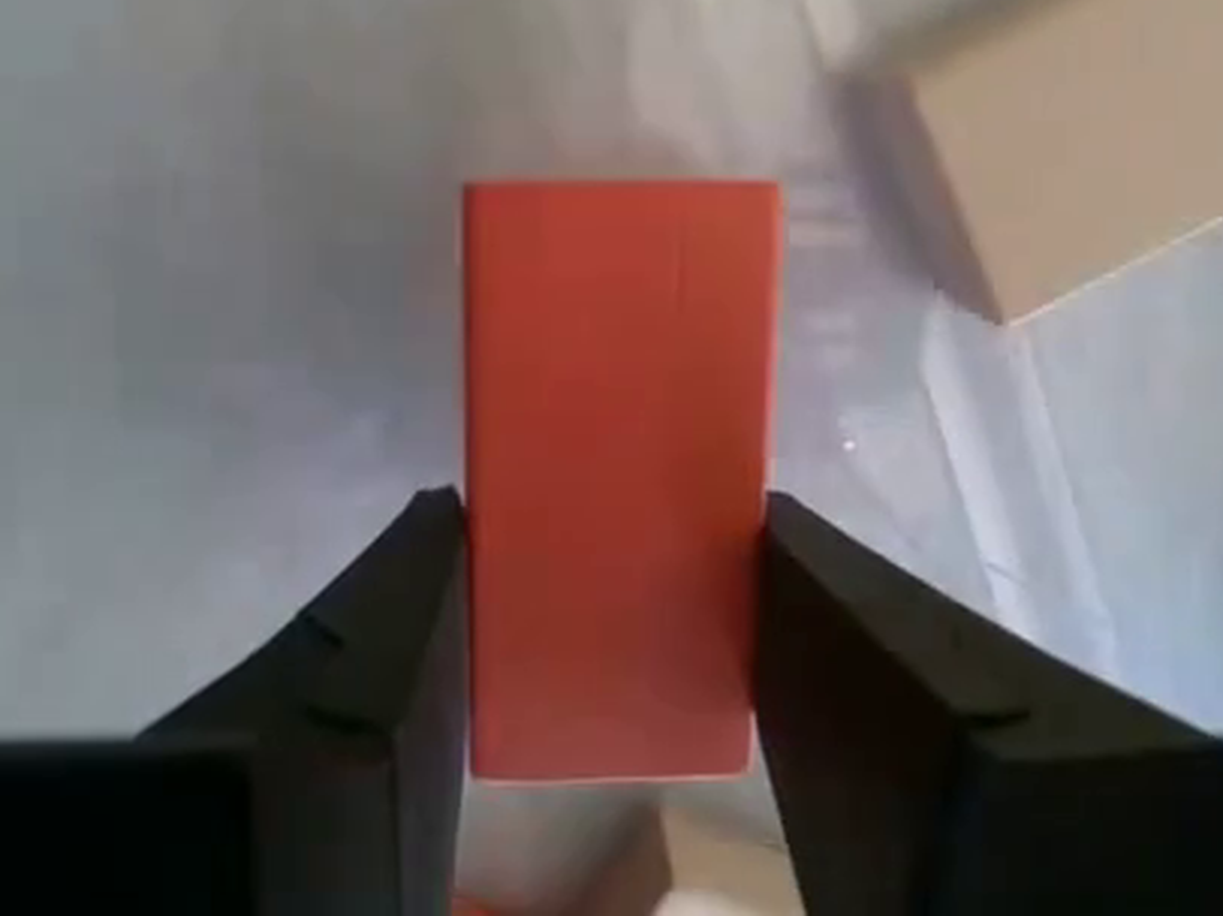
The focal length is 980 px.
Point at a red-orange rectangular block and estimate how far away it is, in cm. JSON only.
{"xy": [622, 345], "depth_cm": 8.6}
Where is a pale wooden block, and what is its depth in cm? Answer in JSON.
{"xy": [1194, 106], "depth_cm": 11.4}
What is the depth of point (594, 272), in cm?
8.6
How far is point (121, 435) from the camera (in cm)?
12.7
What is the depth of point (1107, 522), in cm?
13.1
